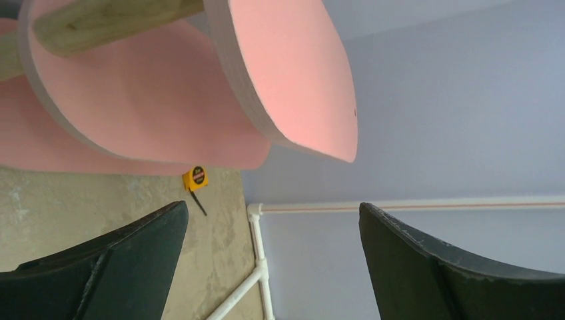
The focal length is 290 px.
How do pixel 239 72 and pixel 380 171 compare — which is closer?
pixel 239 72

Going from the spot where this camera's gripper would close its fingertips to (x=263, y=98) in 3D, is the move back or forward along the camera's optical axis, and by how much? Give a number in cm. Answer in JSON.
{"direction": "forward", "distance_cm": 2.4}

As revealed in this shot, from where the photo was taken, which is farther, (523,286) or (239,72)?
(239,72)

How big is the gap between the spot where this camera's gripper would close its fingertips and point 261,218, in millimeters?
713

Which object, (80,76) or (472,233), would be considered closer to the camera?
(80,76)

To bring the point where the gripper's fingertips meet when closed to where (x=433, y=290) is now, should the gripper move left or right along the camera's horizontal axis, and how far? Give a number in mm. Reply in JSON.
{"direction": "right", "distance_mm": 46}

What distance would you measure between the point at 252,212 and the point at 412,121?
19.03 inches

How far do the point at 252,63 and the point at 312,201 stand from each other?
630mm

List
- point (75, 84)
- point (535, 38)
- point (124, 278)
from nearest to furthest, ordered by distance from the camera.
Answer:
point (124, 278), point (75, 84), point (535, 38)

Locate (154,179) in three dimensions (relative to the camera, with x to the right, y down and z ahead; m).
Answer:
(-0.247, 0.035, 0.537)

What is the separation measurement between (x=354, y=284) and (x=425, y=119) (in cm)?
46.0

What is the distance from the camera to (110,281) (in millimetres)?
83

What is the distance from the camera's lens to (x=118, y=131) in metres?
0.263

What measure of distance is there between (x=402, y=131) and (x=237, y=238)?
0.499 meters

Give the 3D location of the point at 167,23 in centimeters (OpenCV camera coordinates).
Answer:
(-7.5, -8.8, 18.1)

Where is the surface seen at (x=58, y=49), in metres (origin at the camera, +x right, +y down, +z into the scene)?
(-0.169, -0.083, 0.211)

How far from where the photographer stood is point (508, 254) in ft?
1.969

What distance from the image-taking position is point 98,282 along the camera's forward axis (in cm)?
7.7

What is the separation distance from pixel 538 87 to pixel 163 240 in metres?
0.715

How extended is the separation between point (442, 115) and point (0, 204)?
0.748 metres

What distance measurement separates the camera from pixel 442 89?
2.019 ft

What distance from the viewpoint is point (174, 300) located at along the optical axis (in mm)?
558

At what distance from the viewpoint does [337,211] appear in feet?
2.409

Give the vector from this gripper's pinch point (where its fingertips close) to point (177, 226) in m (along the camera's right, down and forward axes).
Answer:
(-0.044, 0.006, -0.013)

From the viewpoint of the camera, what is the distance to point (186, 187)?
607 millimetres

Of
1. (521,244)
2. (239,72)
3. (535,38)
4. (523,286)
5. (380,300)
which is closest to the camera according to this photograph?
(523,286)

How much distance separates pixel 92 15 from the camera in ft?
0.603
